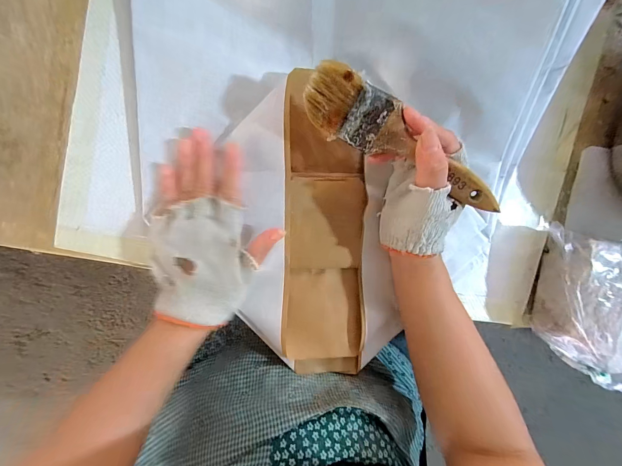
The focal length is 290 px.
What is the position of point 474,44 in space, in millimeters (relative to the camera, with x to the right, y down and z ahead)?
(143, -165, 259)

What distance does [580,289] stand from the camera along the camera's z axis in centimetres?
30.5

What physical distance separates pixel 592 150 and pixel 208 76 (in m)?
0.427

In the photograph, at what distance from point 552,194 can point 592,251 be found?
0.078 metres

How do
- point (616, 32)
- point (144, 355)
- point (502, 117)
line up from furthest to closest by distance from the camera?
point (616, 32), point (502, 117), point (144, 355)

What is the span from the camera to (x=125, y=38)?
10.83 inches

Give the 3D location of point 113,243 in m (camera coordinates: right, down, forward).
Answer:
(-0.199, 0.010, 0.296)

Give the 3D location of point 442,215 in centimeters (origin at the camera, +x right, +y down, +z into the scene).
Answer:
(11.0, -1.4, 24.6)

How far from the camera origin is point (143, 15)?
265mm

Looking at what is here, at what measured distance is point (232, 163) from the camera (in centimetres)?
27.6

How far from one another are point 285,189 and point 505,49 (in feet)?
0.745

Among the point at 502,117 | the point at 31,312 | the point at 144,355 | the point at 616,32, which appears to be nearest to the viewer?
the point at 144,355

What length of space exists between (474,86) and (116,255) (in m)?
0.382

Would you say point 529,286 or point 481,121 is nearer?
point 481,121

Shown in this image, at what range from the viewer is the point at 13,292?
35.75 inches

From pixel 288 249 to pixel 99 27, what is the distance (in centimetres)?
27.4

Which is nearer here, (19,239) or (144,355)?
(144,355)

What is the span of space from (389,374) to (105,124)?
420 millimetres

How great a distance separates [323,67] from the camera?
22.8cm

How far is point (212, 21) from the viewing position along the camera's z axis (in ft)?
0.902

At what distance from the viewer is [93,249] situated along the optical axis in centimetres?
29.5

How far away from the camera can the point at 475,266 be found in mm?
341

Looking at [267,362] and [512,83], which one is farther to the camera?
[267,362]
